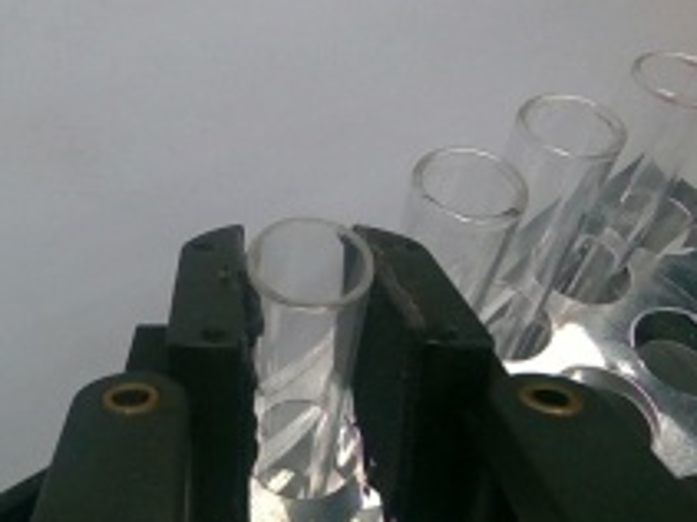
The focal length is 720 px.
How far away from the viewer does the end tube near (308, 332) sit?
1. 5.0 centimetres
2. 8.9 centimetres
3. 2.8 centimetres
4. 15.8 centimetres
2
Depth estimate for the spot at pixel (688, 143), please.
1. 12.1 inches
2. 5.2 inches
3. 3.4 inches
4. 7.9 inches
2
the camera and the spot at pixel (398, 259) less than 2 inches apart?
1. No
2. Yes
1
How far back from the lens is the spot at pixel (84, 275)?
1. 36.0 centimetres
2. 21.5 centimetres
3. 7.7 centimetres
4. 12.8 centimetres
2
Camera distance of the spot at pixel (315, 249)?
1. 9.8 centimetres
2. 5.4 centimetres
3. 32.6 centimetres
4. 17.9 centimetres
1
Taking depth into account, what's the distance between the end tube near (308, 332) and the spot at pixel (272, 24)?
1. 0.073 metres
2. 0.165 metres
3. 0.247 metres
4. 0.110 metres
3
